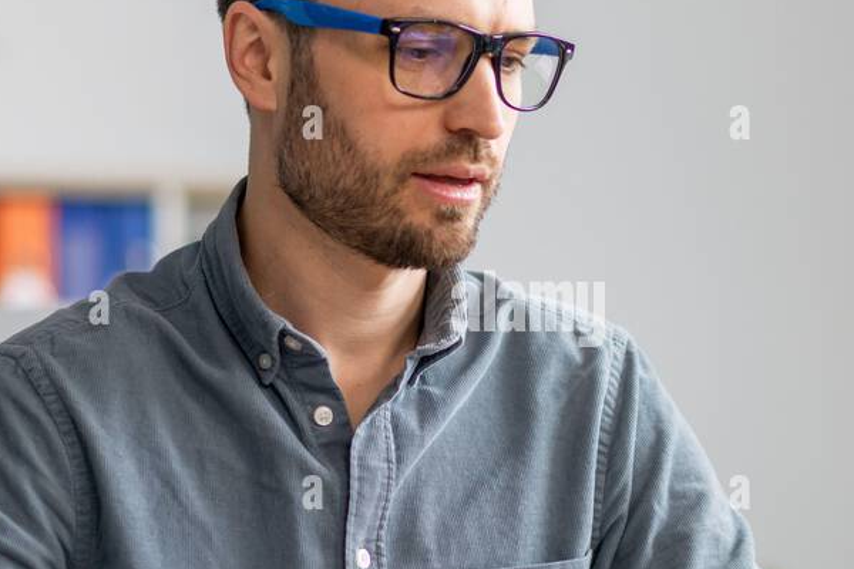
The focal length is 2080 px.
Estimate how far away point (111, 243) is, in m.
3.408
